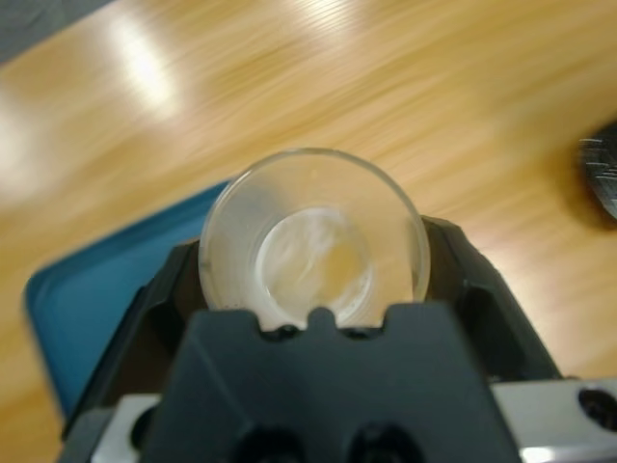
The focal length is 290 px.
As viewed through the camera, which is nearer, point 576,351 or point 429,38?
point 576,351

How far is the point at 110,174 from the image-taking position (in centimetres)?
25.5

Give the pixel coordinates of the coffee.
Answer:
[318, 265]

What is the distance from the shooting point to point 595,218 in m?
0.220

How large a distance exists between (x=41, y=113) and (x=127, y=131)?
0.319 ft

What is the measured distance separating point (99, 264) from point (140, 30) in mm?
224

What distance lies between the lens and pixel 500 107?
23.5cm

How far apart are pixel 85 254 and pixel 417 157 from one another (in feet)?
0.970

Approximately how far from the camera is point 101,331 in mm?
239

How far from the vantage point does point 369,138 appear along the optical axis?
0.240 meters

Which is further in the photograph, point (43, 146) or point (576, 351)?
point (43, 146)

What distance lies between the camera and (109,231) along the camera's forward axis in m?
0.249

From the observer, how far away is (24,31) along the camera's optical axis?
119.3 centimetres

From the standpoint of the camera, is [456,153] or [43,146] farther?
[43,146]

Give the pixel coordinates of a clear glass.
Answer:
[312, 235]

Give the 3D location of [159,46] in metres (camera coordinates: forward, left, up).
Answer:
(0.264, 0.145, 0.190)

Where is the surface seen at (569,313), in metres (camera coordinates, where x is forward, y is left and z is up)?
(0.215, -0.194, -0.048)

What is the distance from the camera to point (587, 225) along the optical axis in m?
0.220

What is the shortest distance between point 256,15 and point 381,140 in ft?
0.542
